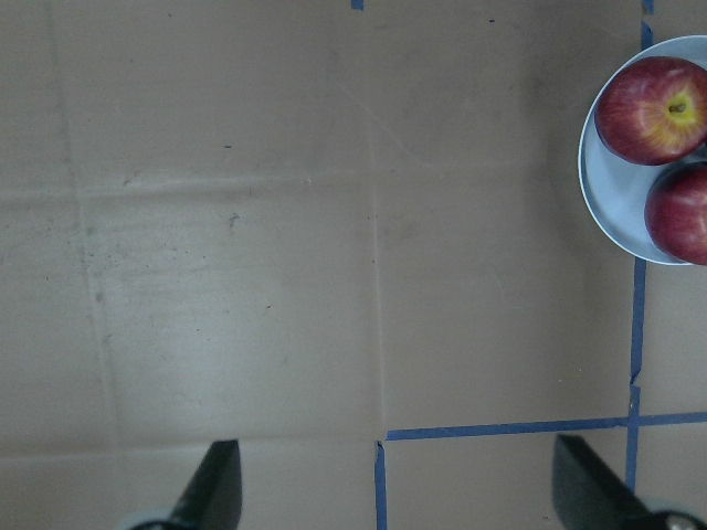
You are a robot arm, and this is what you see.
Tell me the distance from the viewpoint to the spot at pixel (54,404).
The depth is 45.9 cm.

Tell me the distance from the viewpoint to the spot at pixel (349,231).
The depth is 43.7 cm.

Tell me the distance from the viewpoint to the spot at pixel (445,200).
The depth is 43.3 cm.

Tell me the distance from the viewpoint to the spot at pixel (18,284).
The depth is 44.2 cm.

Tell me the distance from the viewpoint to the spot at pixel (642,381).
The depth is 46.1 cm.

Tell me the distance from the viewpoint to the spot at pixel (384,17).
The depth is 40.9 cm.

